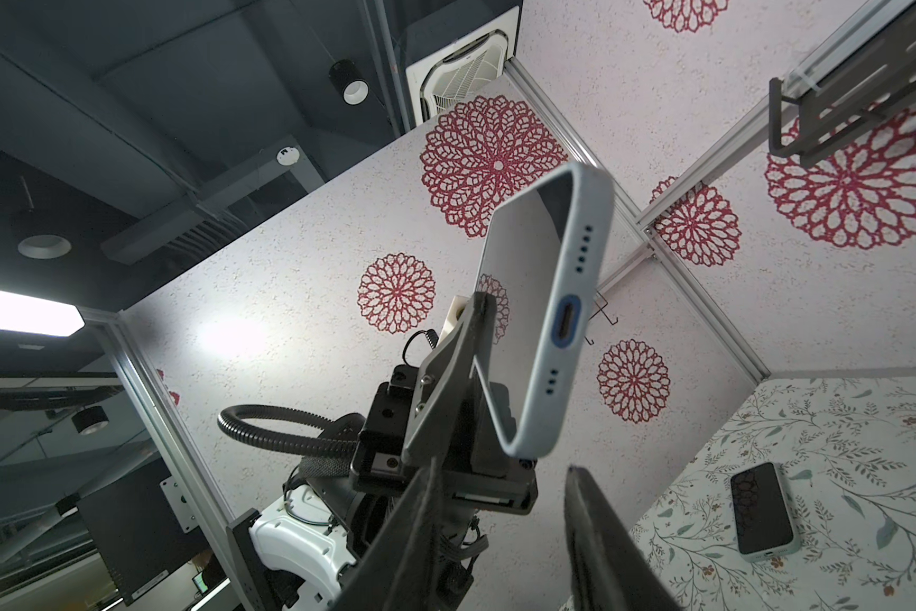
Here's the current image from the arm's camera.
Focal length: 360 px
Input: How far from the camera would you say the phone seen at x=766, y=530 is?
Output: 46 centimeters
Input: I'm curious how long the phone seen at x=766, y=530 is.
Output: 13 centimeters
